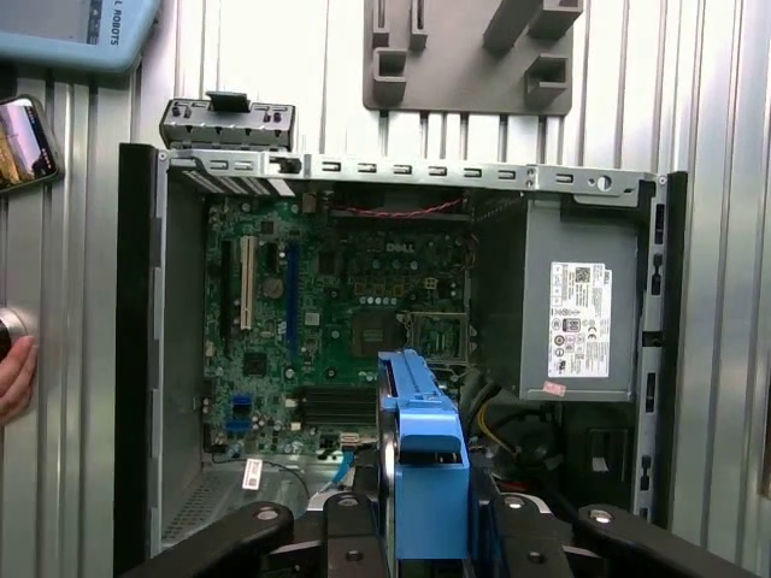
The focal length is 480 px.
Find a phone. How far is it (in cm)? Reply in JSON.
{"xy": [30, 157], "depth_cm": 43.9}
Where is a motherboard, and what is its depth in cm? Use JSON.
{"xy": [315, 289], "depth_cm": 45.1}
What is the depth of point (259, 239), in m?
0.446
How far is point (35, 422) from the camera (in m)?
0.458
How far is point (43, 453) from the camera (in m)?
0.463
